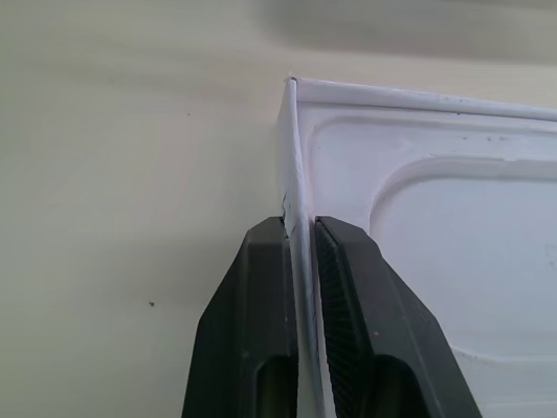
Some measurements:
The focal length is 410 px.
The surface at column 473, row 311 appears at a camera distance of 4.1 inches.
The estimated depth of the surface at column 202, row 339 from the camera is 2.5 inches.
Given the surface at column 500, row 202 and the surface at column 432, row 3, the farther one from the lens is the surface at column 432, row 3.
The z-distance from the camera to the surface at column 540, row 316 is 4.2 inches.
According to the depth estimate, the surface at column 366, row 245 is 3.0 inches from the camera.
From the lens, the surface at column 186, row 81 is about 5.2 inches away.
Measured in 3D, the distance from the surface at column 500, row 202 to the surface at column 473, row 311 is 1.4 inches.
